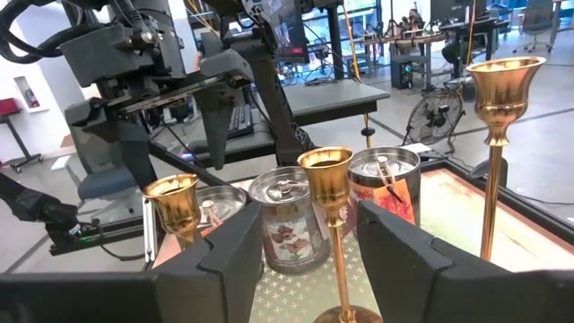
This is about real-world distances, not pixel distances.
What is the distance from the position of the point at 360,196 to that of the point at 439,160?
57.4 centimetres

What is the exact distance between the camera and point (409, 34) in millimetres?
4768

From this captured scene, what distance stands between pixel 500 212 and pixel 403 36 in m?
5.030

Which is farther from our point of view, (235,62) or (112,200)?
(112,200)

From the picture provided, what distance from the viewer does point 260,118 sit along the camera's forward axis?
4.043 ft

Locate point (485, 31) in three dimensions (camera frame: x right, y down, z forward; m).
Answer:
(2.921, -1.898, 4.180)

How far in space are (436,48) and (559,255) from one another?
5304mm

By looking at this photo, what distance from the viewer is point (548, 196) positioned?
188.2cm

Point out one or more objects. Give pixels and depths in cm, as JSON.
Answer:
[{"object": "tallest", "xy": [502, 81], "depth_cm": 15.2}]

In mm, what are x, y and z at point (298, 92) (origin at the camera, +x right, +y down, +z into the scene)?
(61, -319, 1336)

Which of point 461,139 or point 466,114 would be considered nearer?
point 461,139

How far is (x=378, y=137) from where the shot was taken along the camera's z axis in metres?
3.291

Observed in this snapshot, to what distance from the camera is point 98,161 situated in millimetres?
2779

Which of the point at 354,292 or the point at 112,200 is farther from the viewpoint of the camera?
the point at 112,200

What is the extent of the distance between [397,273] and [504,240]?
56.0 cm

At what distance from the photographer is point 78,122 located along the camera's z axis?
28.8 cm

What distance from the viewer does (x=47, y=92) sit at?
438.5 centimetres

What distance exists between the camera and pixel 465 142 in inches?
111.61
